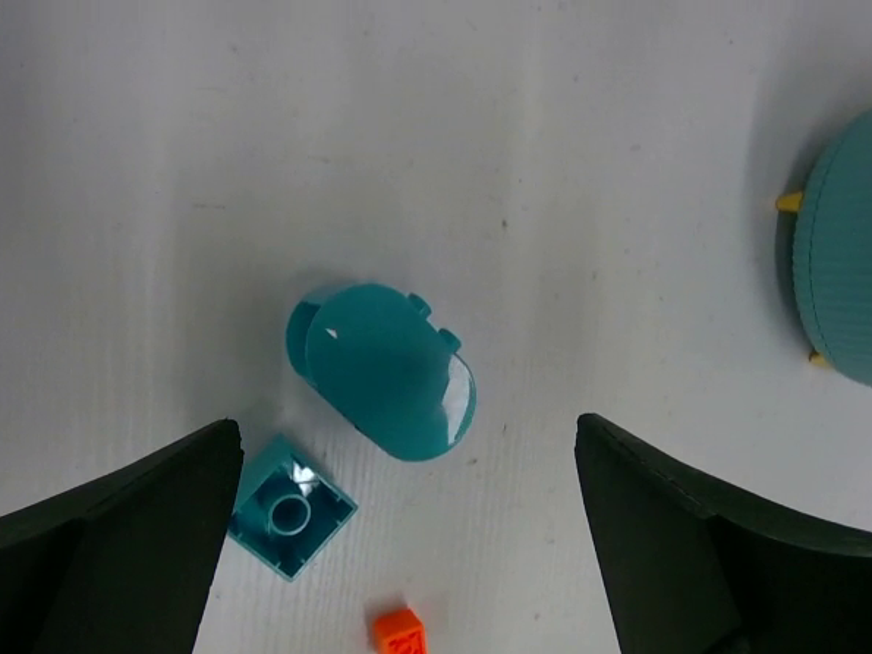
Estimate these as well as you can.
(1) After a quarter turn clockwise of the image, which of the small orange brick at (397,631) or the rounded teal lego at (364,345) lies closer to the left edge?
(A) the rounded teal lego
(B) the small orange brick
Solution: B
(2) Suppose the picture is drawn on a screen starting at its top row. Which shows up first, the rounded teal lego at (364,345) or the small orange brick at (397,631)?
(A) the rounded teal lego
(B) the small orange brick
Solution: A
